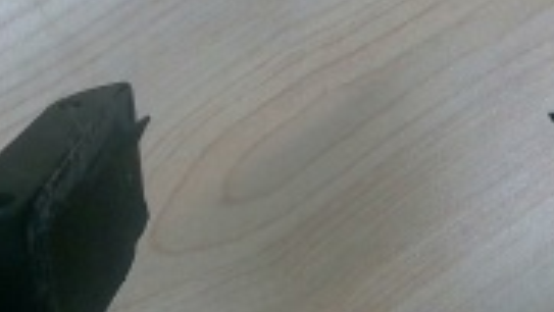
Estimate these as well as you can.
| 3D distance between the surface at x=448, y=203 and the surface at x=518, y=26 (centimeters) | 4.8 |
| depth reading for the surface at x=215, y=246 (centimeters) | 16.7 |
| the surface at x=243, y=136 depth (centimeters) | 16.6 |
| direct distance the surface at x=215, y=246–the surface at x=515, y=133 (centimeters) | 8.0 |
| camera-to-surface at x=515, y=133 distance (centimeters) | 16.3 |
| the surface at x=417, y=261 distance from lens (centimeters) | 16.5 |
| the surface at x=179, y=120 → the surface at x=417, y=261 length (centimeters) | 6.9 |
